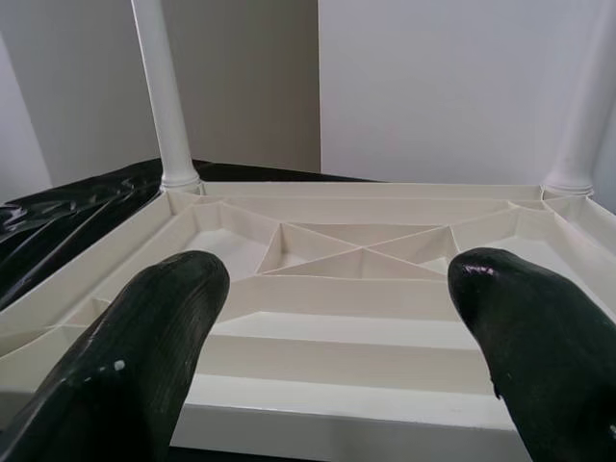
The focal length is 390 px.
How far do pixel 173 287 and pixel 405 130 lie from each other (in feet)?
1.618

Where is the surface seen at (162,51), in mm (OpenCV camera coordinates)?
(-153, -184, 408)

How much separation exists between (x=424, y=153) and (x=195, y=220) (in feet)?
1.007

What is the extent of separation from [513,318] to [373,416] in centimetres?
9.3

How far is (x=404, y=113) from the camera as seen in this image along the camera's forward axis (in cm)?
51.4

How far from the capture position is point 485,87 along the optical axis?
44.8 centimetres

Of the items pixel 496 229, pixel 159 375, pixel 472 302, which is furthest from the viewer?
pixel 496 229

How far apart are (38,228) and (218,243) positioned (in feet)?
0.943

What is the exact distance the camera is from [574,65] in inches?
15.25

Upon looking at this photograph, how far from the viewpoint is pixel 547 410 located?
6.6cm

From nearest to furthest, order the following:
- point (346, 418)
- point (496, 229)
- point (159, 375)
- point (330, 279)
point (159, 375) < point (346, 418) < point (330, 279) < point (496, 229)

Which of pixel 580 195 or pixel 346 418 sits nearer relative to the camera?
pixel 346 418

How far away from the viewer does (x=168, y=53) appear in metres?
0.415

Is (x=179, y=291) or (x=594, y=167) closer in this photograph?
(x=179, y=291)

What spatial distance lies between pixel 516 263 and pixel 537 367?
0.073 ft

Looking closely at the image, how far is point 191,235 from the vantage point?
374 mm

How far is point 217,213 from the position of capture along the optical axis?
393mm

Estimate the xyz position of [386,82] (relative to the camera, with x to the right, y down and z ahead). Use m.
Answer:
(0.105, -0.191, 0.515)

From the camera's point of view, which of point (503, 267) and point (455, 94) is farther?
point (455, 94)

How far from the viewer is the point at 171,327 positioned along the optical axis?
0.070 m

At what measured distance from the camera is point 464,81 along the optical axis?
1.513 ft

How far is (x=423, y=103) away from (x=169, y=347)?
0.495 meters

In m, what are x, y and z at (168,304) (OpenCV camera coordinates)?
(-0.025, 0.014, 0.071)
